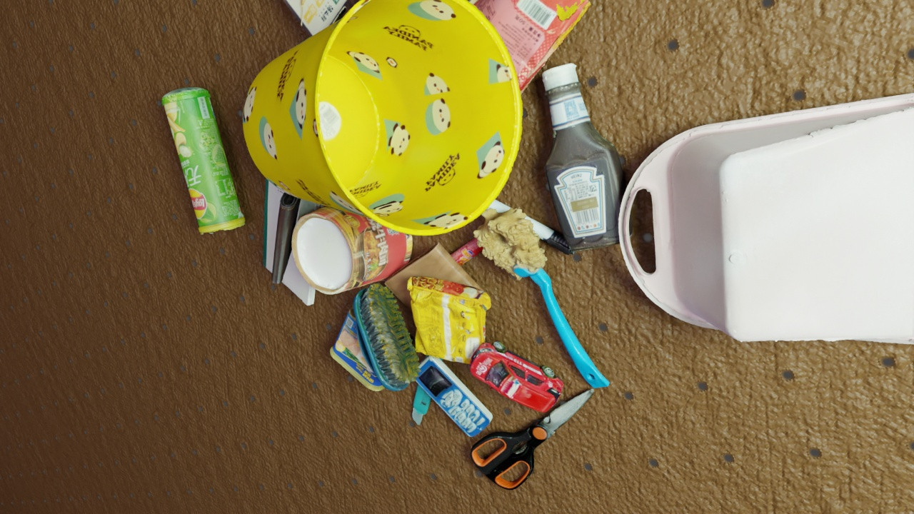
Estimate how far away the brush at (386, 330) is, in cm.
86.8
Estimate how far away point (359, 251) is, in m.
0.82
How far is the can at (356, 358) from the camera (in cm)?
94.6
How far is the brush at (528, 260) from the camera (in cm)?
76.9
